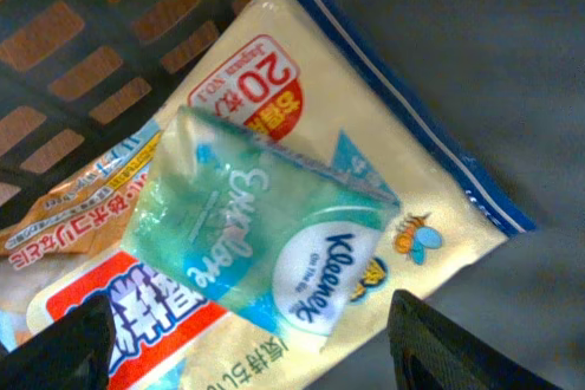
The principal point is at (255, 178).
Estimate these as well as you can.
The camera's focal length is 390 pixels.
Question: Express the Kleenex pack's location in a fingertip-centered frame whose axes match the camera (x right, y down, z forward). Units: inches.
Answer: (0.2, -0.7, 0.6)

